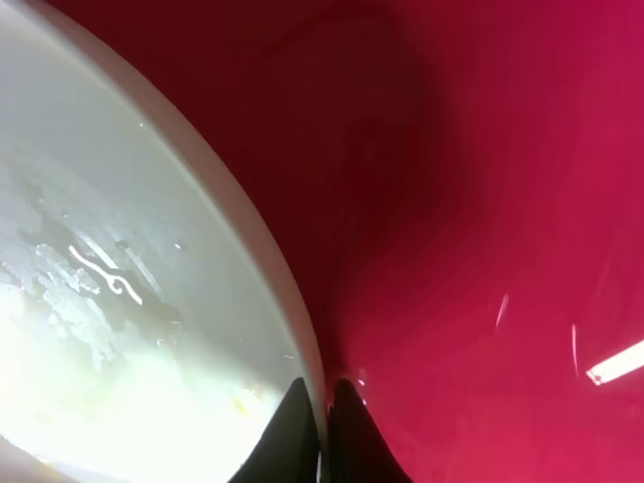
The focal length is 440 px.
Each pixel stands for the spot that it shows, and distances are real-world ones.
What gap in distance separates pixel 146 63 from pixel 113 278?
0.172 ft

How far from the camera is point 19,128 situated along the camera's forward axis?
0.330 feet

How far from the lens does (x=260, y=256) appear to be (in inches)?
3.90

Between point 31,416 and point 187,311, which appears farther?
point 31,416

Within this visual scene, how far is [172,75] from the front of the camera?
9.1cm

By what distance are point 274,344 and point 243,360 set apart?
11 millimetres

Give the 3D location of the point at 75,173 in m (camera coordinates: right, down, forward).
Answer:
(-0.058, -0.016, 0.102)

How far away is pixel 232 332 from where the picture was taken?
10.6 cm

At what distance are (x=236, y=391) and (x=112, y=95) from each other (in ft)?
0.249

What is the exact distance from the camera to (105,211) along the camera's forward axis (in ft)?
0.338

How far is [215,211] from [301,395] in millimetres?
43

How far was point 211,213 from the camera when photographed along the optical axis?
3.76 inches

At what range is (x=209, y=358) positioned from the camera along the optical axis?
112 millimetres

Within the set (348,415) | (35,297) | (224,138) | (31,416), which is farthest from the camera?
(31,416)

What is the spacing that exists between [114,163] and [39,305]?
0.053 metres

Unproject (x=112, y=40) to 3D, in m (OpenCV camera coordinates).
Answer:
(-0.045, -0.043, 0.092)

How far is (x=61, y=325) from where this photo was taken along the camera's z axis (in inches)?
4.74

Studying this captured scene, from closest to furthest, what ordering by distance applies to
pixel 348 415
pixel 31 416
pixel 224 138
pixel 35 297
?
pixel 348 415 < pixel 224 138 < pixel 35 297 < pixel 31 416

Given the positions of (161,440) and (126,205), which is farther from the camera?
(161,440)

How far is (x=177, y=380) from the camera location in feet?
0.382

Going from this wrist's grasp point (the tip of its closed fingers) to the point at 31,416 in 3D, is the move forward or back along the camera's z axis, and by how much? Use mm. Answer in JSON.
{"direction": "forward", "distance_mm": 45}

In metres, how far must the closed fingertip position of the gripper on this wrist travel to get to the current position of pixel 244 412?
0.030

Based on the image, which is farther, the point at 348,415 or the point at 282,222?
the point at 282,222

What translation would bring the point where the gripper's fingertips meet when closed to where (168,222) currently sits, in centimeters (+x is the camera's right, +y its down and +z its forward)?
(-3.5, -3.9, 0.4)

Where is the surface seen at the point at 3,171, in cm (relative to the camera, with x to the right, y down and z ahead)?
(-7.9, -1.8, 10.7)

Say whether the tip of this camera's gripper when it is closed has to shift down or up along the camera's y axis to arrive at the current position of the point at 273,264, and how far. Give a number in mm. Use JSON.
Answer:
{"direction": "up", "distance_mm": 29}

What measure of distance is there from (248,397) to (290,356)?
20 mm
